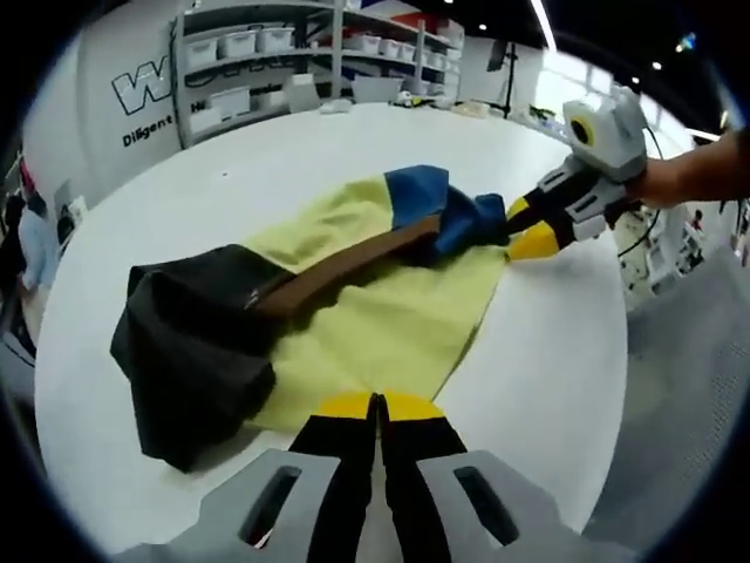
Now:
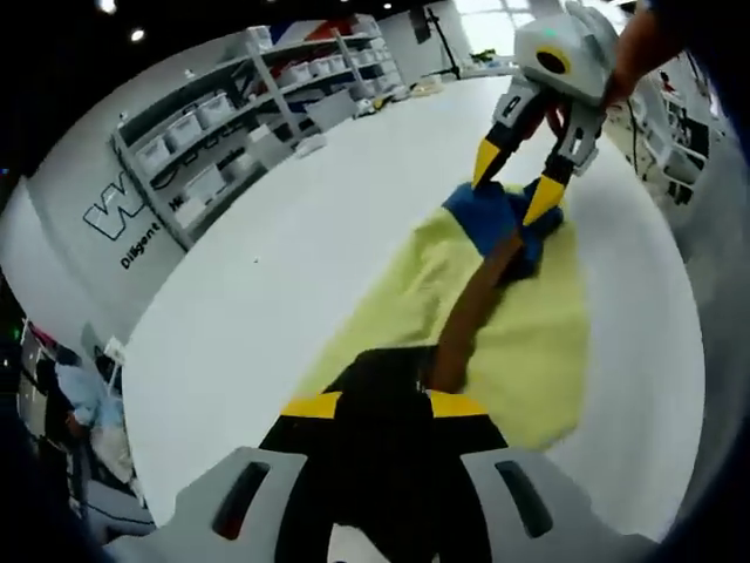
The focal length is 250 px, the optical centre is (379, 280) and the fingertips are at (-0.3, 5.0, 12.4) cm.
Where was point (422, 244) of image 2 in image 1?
[346, 197]
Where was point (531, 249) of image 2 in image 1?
[443, 240]
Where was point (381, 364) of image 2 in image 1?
[232, 258]
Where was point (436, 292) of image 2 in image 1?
[328, 234]
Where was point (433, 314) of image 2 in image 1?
[311, 249]
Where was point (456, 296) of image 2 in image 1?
[344, 246]
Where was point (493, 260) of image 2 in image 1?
[400, 234]
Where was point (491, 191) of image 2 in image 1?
[436, 179]
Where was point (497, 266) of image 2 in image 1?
[399, 239]
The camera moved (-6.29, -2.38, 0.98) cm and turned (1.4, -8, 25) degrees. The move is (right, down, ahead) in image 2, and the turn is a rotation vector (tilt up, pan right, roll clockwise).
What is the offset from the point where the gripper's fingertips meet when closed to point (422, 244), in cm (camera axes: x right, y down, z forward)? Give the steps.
In image 1: (346, 197)
Lens distortion: small
With the camera's turn undone = (346, 197) rotated by (-1.4, 8, -25) degrees = (350, 219)
Parallax in x = 350 - 422 = -72 px
Pixels from centre = 350 - 379 = -29 px
Depth = (focal length * move right - pixels from centre * move ahead) / parallax = (250 * (-6.29) - (-29) * 0.98) / (-72) = (-1572.5 - (-28.42)) / (-72) = -1544.08 / (-72) = 21.4 cm
Right of the camera = (x - centre x) * depth / focal length = (422 - 379) * 21.4 / 250 = 3.7 cm
Down from the camera = (y - centre y) * depth / focal length = (244 - 280) * 21.4 / 250 = -3.1 cm
Offset = (right, down, depth) - fingertips = (3.7, -3.1, 21.4) - (-0.3, 5.0, 12.4) = (4.0, -8.1, 9.0) cm
Between the fingers? no
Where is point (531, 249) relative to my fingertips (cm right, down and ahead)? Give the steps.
In image 1: (443, 240)
Lens distortion: too large to triangulate
Depth by eye: about 17.7 cm
Right of the camera: about 12.5 cm
Down from the camera: about -2.6 cm
Offset = (right, down, depth) - fingertips = (12.5, -2.6, 17.7) - (-0.3, 5.0, 12.4) = (12.8, -7.6, 5.3) cm
Between the fingers? no
